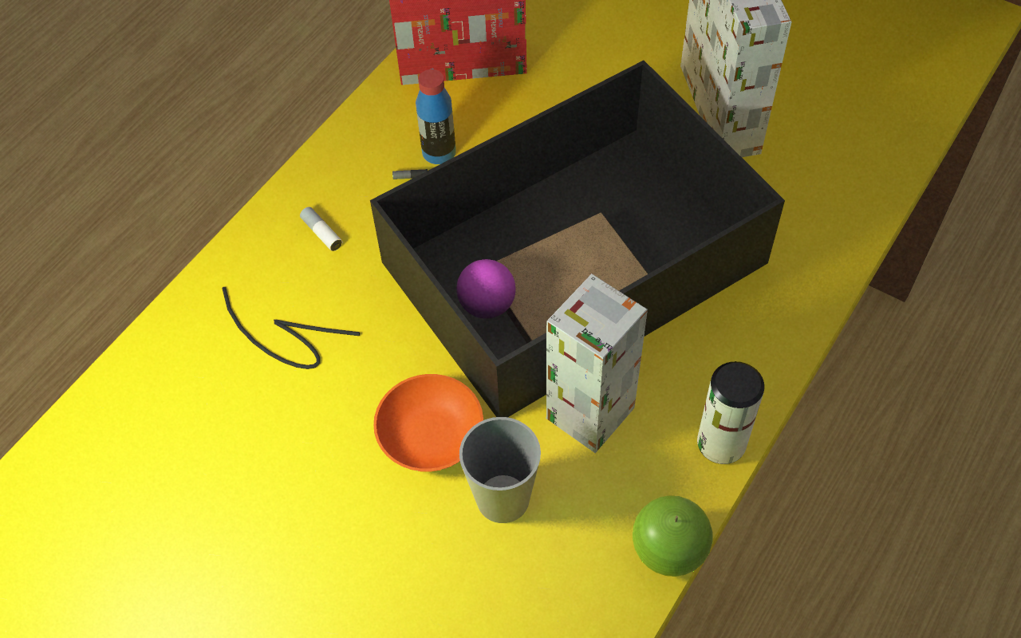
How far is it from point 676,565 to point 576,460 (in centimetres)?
17.5

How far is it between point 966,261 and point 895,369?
0.29 meters

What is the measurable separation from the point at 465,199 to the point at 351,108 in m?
0.25

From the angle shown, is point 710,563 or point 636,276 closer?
point 636,276

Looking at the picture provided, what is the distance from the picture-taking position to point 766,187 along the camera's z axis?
1.35 metres

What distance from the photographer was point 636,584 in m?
1.23

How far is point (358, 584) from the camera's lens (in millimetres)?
1234

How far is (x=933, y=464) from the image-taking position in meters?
2.08

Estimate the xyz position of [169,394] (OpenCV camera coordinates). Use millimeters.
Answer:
(-383, 85, 1359)

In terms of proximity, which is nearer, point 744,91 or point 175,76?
point 744,91

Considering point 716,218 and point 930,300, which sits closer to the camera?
point 716,218

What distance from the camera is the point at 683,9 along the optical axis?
5.482 ft

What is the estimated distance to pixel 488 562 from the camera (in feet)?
4.08

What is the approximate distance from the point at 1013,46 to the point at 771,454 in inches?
30.43

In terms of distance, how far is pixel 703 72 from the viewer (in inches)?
59.58

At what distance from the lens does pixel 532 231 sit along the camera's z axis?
4.813 ft

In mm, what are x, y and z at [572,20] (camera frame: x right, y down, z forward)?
(85, -411, 1665)

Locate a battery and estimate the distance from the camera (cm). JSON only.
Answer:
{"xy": [321, 229], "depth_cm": 145.8}
